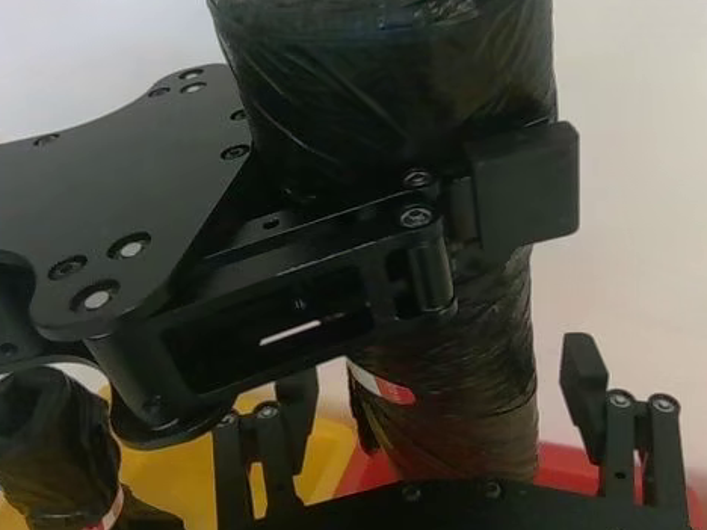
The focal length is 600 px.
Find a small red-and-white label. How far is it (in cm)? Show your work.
Pixel: (398, 394)
Endpoints: (351, 373), (414, 402)
Apparent size = sqrt((414 - 351)**2 + (402 - 373)**2) = 69 px
Real size ~ 1.6 cm
Depth = focal length * real size / apparent size = 600 * 1.6 / 69 = 13.9 cm
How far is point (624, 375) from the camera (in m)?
0.305
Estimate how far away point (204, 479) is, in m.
0.404
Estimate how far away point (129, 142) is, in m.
0.110
